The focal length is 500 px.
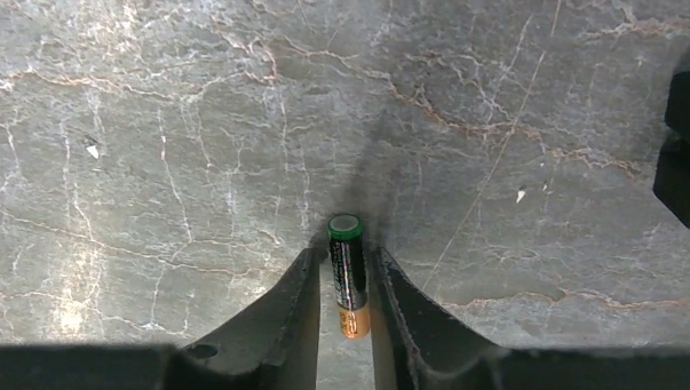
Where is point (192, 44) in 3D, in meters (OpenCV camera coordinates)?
(-0.036, -0.036, 0.118)

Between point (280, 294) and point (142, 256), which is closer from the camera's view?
point (280, 294)

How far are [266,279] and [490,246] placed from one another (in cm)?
7.1

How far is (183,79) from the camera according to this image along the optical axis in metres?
0.123

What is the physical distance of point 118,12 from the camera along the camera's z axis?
114 millimetres

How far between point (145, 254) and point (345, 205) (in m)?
0.064

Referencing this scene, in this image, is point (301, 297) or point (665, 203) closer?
point (301, 297)

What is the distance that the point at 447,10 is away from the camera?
0.370 feet

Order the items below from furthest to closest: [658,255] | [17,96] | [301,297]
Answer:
[658,255] > [17,96] > [301,297]

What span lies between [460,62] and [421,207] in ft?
0.140

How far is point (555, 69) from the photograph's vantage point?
11.9cm

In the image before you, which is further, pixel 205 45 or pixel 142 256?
pixel 142 256

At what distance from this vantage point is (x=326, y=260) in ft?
0.502

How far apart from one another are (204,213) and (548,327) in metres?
0.120

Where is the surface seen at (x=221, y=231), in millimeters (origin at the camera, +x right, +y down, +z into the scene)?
(-37, 11, 148)

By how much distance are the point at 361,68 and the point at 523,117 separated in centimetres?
4.4

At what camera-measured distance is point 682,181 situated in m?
0.123

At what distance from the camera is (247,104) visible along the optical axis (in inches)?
4.97

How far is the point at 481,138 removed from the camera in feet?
0.426

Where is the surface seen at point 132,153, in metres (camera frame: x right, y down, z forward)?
(-0.058, -0.011, 0.134)

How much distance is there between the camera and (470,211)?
142 millimetres

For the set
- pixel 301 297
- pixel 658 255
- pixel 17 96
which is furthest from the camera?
pixel 658 255

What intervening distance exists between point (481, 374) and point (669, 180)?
12.2 centimetres
